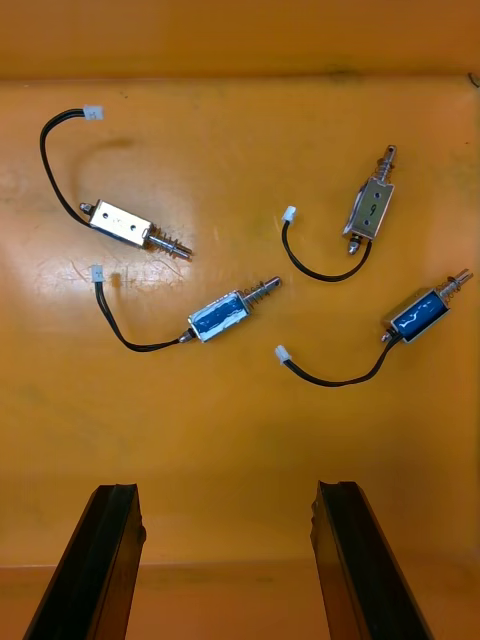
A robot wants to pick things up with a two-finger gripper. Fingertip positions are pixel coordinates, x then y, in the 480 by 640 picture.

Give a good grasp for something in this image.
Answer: [[101, 248], [121, 195]]

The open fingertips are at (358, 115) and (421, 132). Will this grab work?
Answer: No

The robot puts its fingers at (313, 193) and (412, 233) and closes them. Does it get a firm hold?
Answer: Yes

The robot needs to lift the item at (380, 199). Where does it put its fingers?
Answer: [[331, 200], [398, 221]]

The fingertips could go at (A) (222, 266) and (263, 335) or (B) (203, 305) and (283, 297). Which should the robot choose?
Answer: A

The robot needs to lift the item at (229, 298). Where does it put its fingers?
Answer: [[219, 274], [254, 334]]

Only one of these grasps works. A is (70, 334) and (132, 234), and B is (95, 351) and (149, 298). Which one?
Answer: B

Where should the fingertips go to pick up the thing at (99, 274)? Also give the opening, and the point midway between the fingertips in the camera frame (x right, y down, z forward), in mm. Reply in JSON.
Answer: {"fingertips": [[100, 346], [143, 303]], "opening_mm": 33, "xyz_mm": [-58, 8, 209]}

